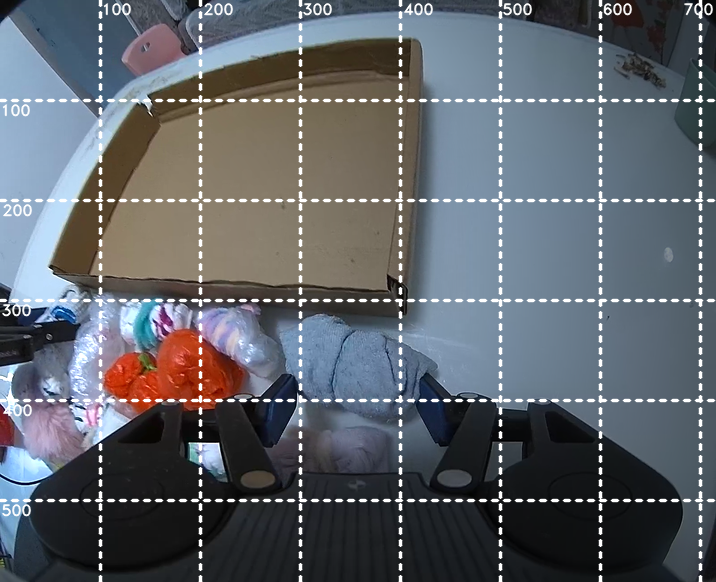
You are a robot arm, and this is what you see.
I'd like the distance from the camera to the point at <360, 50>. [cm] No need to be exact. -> Approximately 22 centimetres
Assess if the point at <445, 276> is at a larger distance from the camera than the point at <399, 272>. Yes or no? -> Yes
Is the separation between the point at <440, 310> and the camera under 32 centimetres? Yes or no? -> Yes
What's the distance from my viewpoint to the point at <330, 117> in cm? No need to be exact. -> Approximately 24 centimetres
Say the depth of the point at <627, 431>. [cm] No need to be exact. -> Approximately 13 centimetres
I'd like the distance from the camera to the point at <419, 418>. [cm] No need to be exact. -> Approximately 16 centimetres
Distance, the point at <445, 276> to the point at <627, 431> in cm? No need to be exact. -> Approximately 14 centimetres
